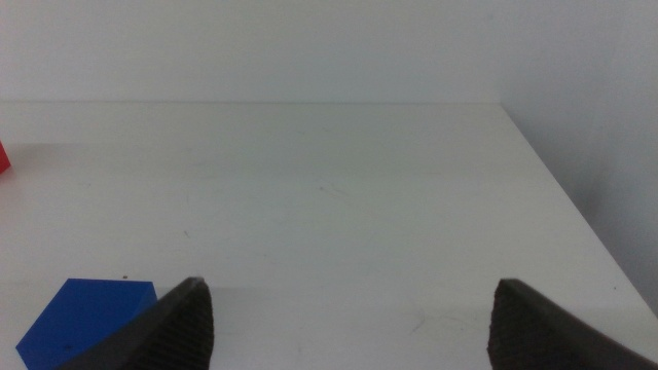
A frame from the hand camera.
lateral gap from the gripper to the blue cube: 13 cm left.
the blue cube approach depth from fingertips: 11 cm.
